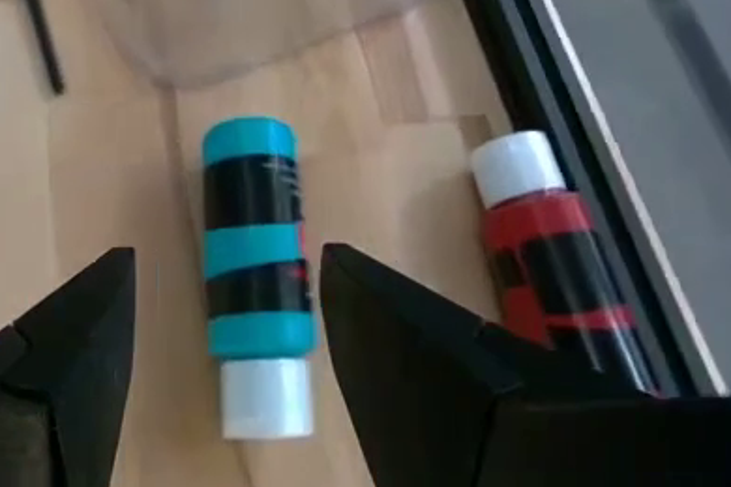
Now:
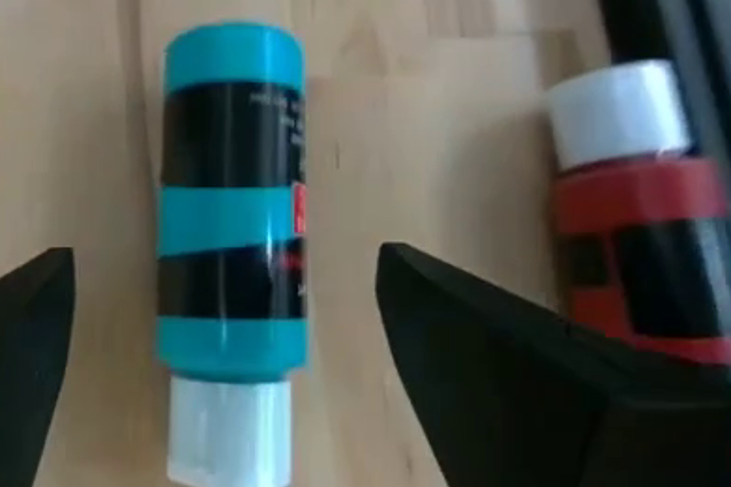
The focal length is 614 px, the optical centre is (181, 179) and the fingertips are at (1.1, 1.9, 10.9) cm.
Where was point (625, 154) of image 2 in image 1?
[524, 192]
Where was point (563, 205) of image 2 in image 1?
[489, 231]
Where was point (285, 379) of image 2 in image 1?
[301, 355]
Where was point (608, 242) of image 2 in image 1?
[519, 253]
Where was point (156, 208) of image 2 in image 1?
[200, 249]
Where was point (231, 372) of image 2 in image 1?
[262, 352]
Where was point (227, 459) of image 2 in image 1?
[266, 412]
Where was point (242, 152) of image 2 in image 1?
[260, 201]
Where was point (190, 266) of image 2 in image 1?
[228, 280]
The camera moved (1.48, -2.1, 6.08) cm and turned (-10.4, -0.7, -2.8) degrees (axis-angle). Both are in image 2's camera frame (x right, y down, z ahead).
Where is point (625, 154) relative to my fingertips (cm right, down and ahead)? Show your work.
In image 1: (524, 192)
Lens distortion: small
With the camera's turn undone = (524, 192) rotated by (10.4, 0.7, 2.8) degrees = (539, 97)
Parallax in x = 539 − 625 = -86 px
Pixels from centre = 539 − 181 = 358 px
Depth = (focal length × move right − pixels from centre × move ahead) ÷ parallax = (614 × 1.48 − 358 × 6.08) ÷ (-86) = (908.72 − 2176.64) ÷ (-86) = -1267.92 ÷ (-86) = 14.7 cm
Right of the camera ≈ 10.8 cm
Down from the camera ≈ -0.6 cm
Offset = (right, down, depth) − fingertips = (10.8, -0.6, 14.7) − (1.1, 1.9, 10.9) = (9.7, -2.5, 3.8) cm
Between the fingers? no
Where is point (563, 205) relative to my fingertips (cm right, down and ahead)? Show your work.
In image 1: (489, 231)
Lens distortion: small
With the camera's turn undone = (489, 231) rotated by (10.4, 0.7, 2.8) degrees = (498, 135)
Parallax in y = 135 − 205 = -70 px
Pixels from centre = 135 − 179 = -44 px
Depth = (focal length × move down − pixels from centre × move ahead) ÷ parallax = (614 × (-2.1) − (-44) × 6.08) ÷ (-70) = (-1289.4 − (-267.52)) ÷ (-70) = -1021.88 ÷ (-70) = 14.6 cm
Right of the camera = (x − centre x) × depth ÷ focal length = (563 − 181) × 14.6 ÷ 614 = 9.1 cm
Down from the camera = (y − centre y) × depth ÷ focal length = (205 − 179) × 14.6 ÷ 614 = 0.6 cm
Offset = (right, down, depth) − fingertips = (9.1, 0.6, 14.6) − (1.1, 1.9, 10.9) = (8.0, -1.3, 3.7) cm
Between the fingers? no
